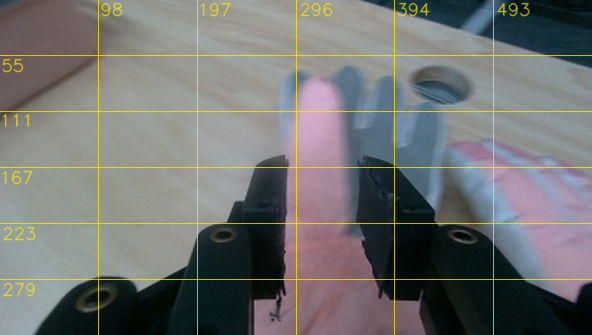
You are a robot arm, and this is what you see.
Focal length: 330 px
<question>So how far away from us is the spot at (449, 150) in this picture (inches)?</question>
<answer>7.5 in</answer>
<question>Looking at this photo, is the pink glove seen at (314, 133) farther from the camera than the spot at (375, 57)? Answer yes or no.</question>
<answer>no</answer>
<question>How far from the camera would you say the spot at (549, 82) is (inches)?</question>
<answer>10.7 in</answer>
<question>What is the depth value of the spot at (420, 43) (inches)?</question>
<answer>12.3 in</answer>
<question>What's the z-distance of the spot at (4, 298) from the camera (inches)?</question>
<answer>7.4 in</answer>
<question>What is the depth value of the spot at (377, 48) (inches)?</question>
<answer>12.2 in</answer>
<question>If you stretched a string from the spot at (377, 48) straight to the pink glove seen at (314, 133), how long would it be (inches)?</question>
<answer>6.8 in</answer>
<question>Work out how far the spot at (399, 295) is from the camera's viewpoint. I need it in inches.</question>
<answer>3.1 in</answer>
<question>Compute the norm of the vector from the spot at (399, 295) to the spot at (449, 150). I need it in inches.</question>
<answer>5.3 in</answer>
